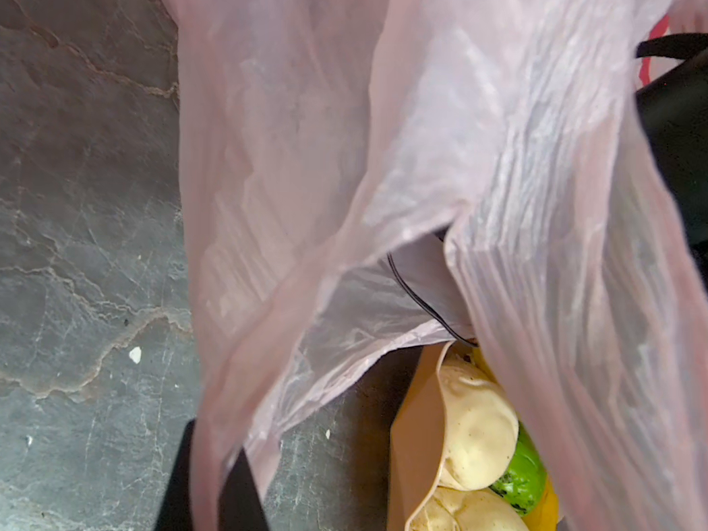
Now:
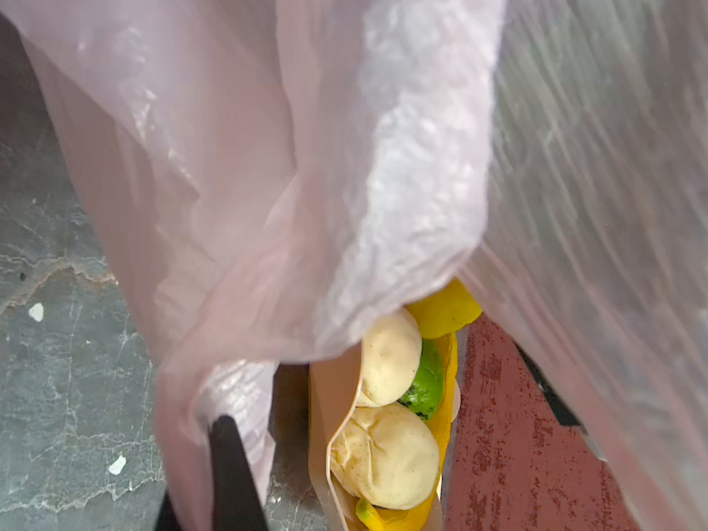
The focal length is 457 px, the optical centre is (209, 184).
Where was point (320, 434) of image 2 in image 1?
[399, 508]
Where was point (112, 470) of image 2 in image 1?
hidden
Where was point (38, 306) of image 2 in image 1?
[136, 350]
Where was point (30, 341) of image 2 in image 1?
[128, 380]
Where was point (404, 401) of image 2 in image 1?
[497, 489]
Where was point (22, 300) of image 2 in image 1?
[124, 343]
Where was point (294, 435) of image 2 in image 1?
[371, 505]
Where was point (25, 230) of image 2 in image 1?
[131, 282]
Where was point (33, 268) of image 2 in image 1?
[135, 315]
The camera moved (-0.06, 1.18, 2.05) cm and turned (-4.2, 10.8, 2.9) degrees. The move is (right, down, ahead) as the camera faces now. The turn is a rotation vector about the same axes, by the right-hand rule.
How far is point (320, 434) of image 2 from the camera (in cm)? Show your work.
Match in image 1: (399, 508)
Lens distortion: small, but non-square pixels can throw off triangulation
Estimated depth: about 26.3 cm
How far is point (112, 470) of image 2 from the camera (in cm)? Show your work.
Match in image 1: hidden, so can't triangulate
Estimated depth: about 19.7 cm
